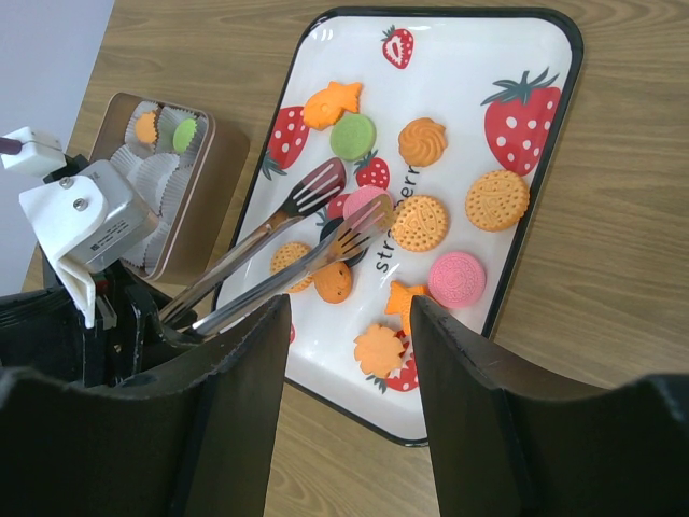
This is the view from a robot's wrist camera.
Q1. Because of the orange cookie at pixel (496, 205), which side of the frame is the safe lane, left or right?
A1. left

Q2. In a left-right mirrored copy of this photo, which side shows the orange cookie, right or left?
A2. left

